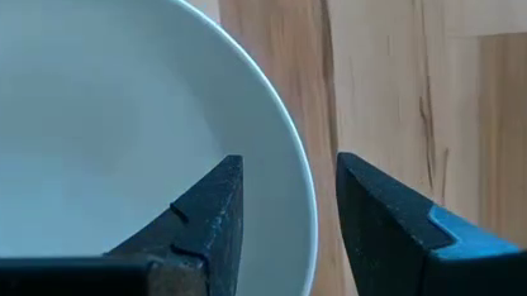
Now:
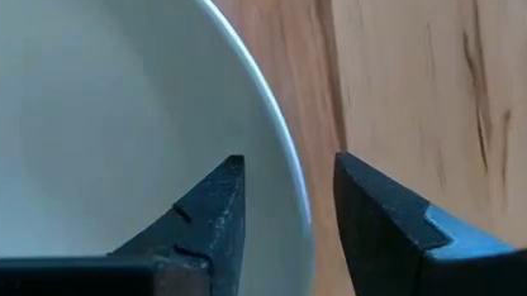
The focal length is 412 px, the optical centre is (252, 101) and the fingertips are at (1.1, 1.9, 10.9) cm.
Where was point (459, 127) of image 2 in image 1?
[414, 159]
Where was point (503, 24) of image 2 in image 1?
[445, 93]
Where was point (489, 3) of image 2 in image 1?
[436, 79]
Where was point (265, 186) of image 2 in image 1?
[280, 192]
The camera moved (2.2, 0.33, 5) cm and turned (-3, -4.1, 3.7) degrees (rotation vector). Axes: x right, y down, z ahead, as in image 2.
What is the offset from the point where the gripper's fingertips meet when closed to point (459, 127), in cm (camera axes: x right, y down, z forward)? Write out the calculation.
In image 1: (414, 159)
Lens distortion: small
With the camera's turn undone = (414, 159) rotated by (3, 4.1, -3.7) degrees = (451, 127)
Shift in x = 451 - 459 = -8 px, too small to triangulate
Depth by eye: about 11.5 cm
Right of the camera = (x - centre x) * depth / focal length = (459 - 252) * 11.5 / 412 = 5.8 cm
Down from the camera = (y - centre y) * depth / focal length = (127 - 101) * 11.5 / 412 = 0.7 cm
Offset = (right, down, depth) - fingertips = (5.8, 0.7, 11.5) - (1.1, 1.9, 10.9) = (4.7, -1.2, 0.6) cm
If I closed now, would that point be between the fingertips? maybe
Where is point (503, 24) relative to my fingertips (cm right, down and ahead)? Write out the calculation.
In image 1: (445, 93)
Lens distortion: small
With the camera's turn undone = (445, 93) rotated by (3, 4.1, -3.7) degrees = (481, 57)
Shift in y = 57 - 24 = 33 px
Pixels from centre = 57 - 101 = -44 px
Depth = (focal length * move down - pixels from centre * move ahead) / shift = (412 * 0.33 - (-44) * 5) / 33 = (135.96 - (-220)) / 33 = 355.96 / 33 = 10.8 cm
Right of the camera = (x - centre x) * depth / focal length = (503 - 252) * 10.8 / 412 = 6.6 cm
Down from the camera = (y - centre y) * depth / focal length = (24 - 101) * 10.8 / 412 = -2.0 cm
Offset = (right, down, depth) - fingertips = (6.6, -2.0, 10.8) - (1.1, 1.9, 10.9) = (5.5, -3.9, -0.1) cm
If I closed now, would that point be between the fingertips? no
